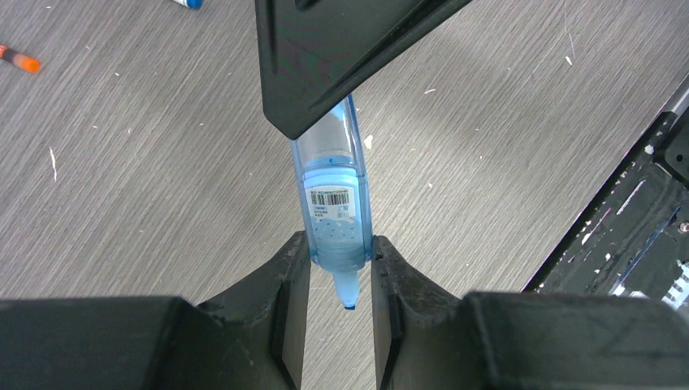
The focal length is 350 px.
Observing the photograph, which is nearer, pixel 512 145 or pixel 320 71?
pixel 320 71

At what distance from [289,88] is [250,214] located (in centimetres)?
20.1

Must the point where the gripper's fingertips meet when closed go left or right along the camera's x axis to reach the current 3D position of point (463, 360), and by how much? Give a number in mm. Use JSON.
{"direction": "right", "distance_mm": 16}

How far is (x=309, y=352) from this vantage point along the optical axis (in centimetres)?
29.9

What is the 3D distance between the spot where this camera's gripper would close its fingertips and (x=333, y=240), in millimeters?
20

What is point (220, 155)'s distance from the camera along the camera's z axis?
0.27 metres

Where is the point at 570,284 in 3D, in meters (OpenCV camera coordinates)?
(0.205, 0.079, 0.315)

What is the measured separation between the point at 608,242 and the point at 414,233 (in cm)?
18.1

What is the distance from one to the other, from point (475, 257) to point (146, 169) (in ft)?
0.91

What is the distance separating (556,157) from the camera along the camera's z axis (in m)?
0.30

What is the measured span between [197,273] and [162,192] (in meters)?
0.07

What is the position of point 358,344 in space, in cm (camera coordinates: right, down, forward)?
(1.3, 12.7, 30.2)

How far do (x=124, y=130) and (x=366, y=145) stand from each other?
0.608ft

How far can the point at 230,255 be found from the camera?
0.926 ft

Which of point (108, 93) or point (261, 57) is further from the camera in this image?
point (108, 93)

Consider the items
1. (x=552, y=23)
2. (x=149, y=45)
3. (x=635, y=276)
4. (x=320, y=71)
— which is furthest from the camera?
(x=635, y=276)

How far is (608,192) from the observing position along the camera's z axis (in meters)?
0.31

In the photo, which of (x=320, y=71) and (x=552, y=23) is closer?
(x=320, y=71)

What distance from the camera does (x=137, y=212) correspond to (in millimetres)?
271

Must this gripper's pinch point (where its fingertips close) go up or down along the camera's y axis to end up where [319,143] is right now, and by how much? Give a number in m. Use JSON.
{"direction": "up", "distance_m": 0.036}

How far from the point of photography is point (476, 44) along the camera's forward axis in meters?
0.28

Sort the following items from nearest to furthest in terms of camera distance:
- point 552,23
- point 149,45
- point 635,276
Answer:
point 149,45
point 552,23
point 635,276

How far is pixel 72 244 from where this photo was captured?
0.27 metres

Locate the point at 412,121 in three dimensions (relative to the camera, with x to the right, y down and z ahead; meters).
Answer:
(0.055, -0.062, 0.285)

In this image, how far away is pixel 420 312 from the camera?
0.220ft

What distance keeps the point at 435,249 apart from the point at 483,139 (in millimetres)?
101

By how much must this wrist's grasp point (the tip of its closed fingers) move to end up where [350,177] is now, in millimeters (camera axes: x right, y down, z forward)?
(5, -24, -31)
